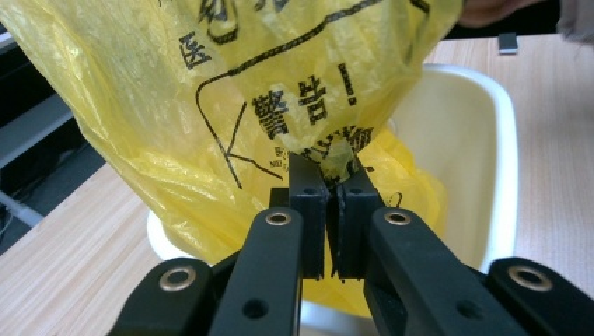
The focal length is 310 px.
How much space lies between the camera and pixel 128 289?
0.947 ft

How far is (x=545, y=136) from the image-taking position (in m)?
0.290

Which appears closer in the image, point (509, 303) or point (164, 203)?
point (509, 303)

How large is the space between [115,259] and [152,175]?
0.791 ft

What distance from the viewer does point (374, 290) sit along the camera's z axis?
0.256 feet

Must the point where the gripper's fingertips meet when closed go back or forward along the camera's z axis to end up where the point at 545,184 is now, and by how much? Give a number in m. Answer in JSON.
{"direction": "forward", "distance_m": 0.142}

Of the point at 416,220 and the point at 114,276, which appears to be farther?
the point at 114,276

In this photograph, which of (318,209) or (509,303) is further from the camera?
(318,209)

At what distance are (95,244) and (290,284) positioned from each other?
1.233ft

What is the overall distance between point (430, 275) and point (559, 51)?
1.534ft

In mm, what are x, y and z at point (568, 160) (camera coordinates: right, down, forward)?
(238, -7, 265)

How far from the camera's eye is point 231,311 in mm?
49

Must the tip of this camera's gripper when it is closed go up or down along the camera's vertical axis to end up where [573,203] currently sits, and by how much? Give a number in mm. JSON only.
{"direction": "down", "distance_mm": 20}

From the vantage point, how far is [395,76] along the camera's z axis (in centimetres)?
8.2

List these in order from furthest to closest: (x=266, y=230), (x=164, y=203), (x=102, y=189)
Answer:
(x=102, y=189) > (x=164, y=203) > (x=266, y=230)

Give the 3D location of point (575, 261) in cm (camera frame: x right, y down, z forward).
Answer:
(19.2, 6.4, 20.9)

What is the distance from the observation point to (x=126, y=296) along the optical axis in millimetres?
284

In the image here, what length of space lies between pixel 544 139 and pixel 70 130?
224.1cm

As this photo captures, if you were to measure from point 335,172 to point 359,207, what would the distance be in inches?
0.60

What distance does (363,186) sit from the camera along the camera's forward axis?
0.088 meters

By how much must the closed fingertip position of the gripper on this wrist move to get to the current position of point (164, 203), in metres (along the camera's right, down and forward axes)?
(-0.074, 0.010, 0.033)

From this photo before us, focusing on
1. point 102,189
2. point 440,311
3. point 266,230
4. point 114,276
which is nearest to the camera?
point 440,311

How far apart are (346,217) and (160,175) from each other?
0.310ft

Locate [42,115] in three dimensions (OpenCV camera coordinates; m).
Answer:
(-1.353, -0.281, 1.602)

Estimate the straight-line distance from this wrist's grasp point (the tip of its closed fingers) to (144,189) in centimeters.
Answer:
8.5

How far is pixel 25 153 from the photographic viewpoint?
166.7cm

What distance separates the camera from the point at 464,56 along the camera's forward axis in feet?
1.376
